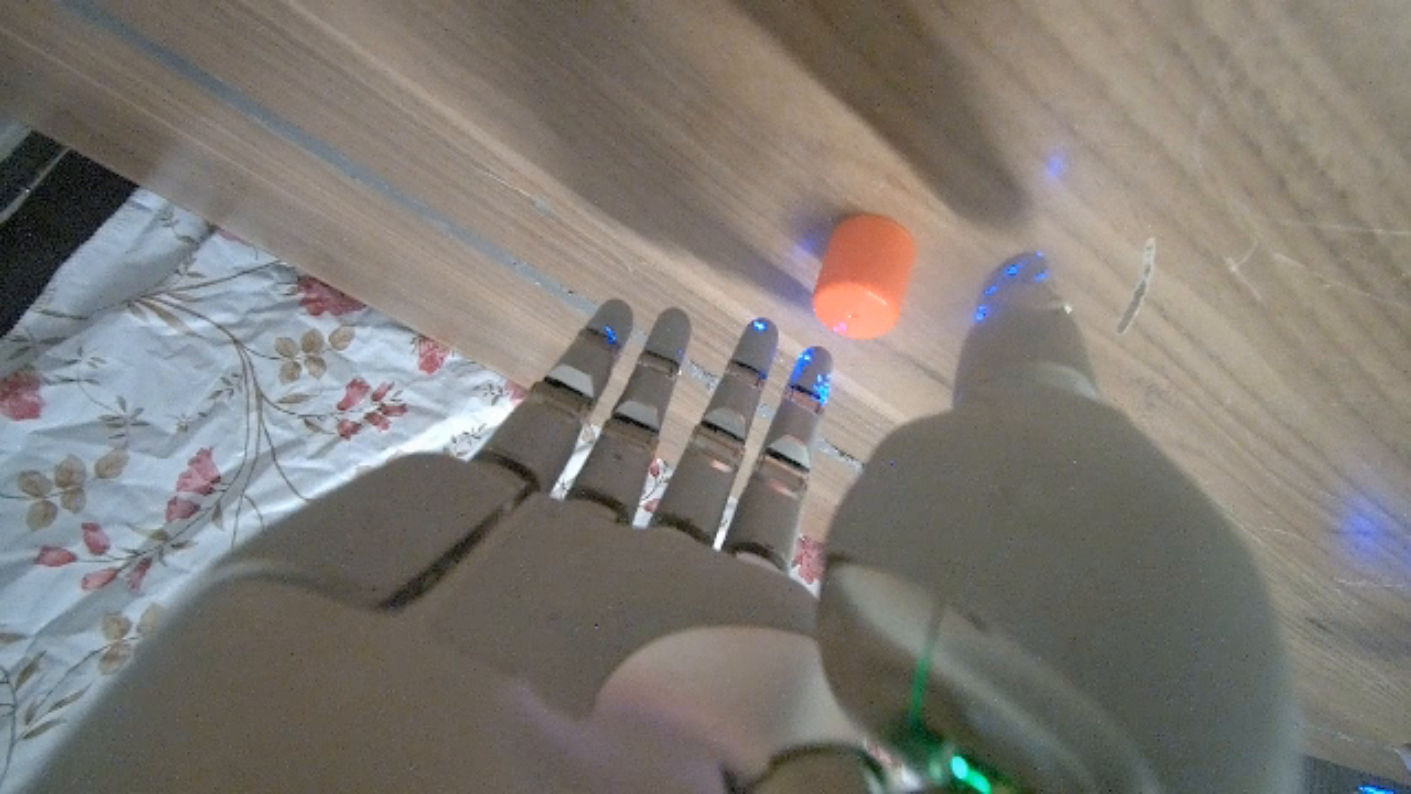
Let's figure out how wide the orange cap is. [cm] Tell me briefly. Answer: The physical width of the orange cap comes out to 2.6 cm.
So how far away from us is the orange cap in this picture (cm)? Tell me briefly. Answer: The camera is separated from the orange cap by 14.4 cm.
